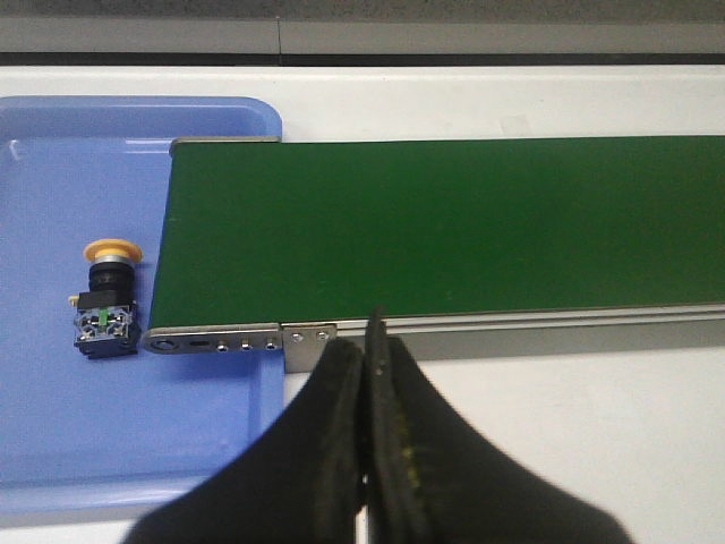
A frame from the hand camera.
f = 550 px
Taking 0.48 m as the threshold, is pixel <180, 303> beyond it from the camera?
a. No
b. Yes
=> a
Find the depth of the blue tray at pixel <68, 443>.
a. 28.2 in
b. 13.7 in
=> b
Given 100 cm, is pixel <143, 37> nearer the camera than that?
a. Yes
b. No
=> a
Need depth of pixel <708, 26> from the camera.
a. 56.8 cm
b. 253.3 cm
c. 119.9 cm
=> a
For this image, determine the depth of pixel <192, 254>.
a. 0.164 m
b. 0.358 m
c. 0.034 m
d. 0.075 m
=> b
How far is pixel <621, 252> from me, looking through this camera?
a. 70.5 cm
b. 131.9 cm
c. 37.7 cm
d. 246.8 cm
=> c
